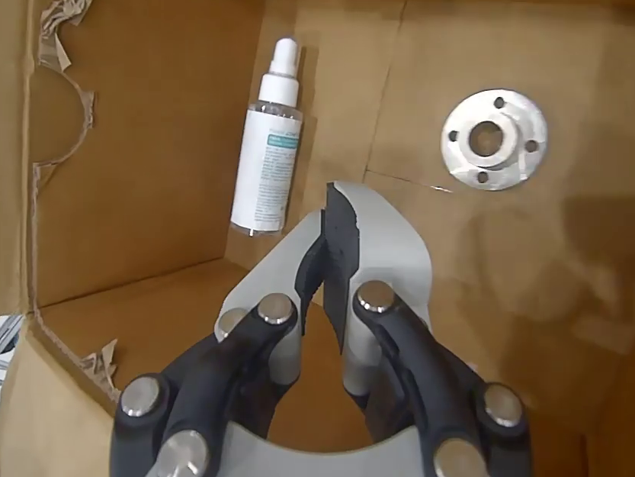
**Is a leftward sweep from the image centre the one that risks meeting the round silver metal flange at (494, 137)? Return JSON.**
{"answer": "no"}

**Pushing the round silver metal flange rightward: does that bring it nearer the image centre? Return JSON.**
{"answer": "no"}

